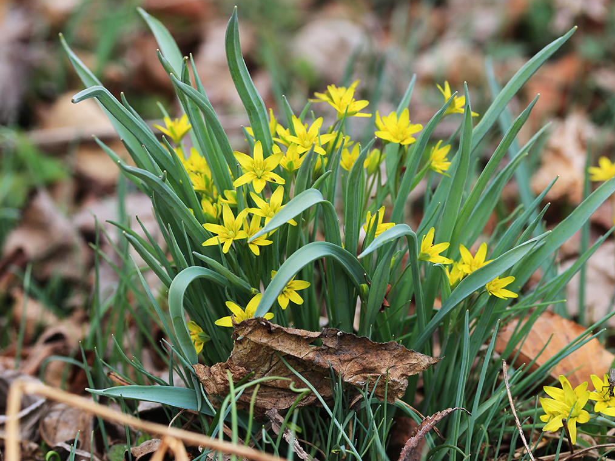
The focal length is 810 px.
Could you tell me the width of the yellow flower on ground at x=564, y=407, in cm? ~2.4cm
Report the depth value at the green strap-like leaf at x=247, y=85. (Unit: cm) ~38.9cm
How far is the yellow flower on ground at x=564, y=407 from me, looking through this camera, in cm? ~37.2cm
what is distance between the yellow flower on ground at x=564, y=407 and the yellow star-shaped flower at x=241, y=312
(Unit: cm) ~15.4cm
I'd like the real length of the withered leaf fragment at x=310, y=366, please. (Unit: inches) ~4.5in
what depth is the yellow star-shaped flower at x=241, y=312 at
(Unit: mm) ~369mm
